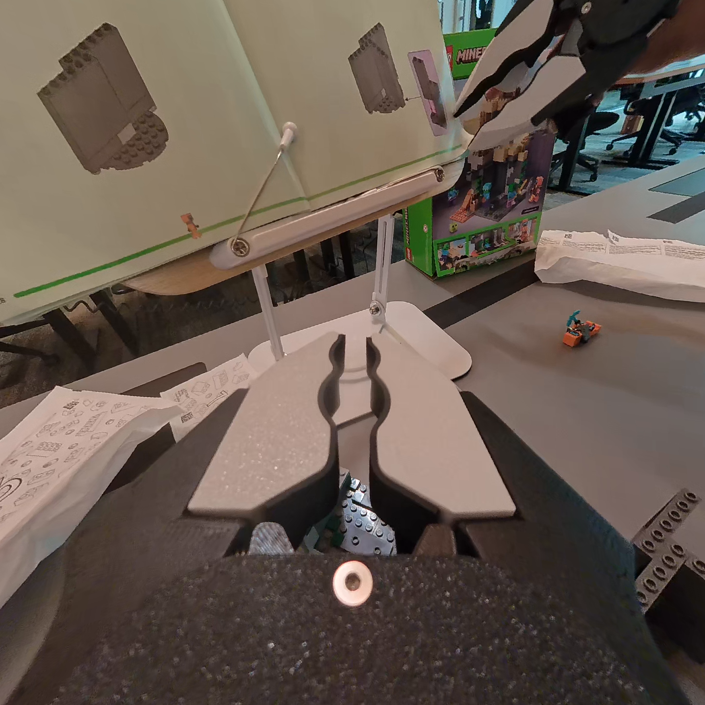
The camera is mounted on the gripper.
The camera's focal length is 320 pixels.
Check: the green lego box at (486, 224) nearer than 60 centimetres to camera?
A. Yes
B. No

A

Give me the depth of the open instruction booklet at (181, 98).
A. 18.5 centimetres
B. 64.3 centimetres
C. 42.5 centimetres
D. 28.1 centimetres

A

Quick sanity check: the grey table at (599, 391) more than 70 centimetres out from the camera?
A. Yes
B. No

B

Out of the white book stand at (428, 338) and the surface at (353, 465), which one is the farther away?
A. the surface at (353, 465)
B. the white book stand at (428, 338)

B

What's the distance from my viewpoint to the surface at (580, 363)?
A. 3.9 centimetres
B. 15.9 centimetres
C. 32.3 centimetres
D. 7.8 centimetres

C

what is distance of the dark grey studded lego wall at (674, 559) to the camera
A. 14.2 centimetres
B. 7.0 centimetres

A

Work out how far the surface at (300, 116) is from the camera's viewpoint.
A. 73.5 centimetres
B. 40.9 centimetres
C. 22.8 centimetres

C

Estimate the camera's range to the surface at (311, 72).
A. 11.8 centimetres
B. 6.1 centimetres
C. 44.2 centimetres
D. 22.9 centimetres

D

